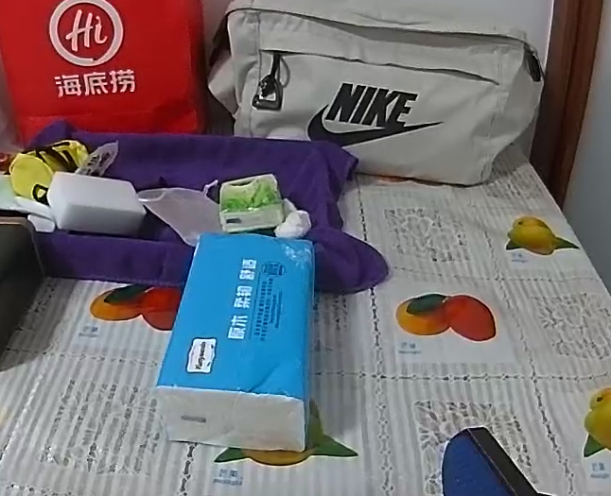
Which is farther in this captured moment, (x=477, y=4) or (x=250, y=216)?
(x=477, y=4)

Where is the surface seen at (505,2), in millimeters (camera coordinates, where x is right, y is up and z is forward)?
(283, 331, 714)

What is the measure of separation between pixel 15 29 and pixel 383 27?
16.10 inches

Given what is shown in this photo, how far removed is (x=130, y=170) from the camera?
0.620m

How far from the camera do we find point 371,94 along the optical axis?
59.6 centimetres

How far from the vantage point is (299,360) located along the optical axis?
34.4cm

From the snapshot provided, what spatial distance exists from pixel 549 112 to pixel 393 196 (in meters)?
0.346

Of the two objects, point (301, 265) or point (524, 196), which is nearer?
point (301, 265)

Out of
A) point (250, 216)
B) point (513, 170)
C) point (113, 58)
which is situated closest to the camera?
point (250, 216)

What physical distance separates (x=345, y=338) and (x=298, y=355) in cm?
9.7

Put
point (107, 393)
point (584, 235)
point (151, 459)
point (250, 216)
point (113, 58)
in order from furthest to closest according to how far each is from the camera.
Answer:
point (584, 235), point (113, 58), point (250, 216), point (107, 393), point (151, 459)

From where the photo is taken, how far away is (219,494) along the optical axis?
0.323 meters

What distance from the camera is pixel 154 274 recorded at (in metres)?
0.470

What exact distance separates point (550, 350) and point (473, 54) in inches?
13.12

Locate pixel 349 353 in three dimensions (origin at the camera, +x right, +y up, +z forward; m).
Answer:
(0.033, -0.078, 0.426)

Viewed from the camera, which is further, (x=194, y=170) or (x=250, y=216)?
(x=194, y=170)

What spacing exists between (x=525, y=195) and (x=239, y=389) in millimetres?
446

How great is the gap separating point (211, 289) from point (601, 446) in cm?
29.8

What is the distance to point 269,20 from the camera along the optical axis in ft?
1.956

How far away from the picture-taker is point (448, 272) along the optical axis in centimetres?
51.1

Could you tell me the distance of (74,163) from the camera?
57.3 centimetres

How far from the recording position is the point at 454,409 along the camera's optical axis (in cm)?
38.5

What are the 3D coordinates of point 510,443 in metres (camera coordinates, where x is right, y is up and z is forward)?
(0.142, -0.129, 0.362)
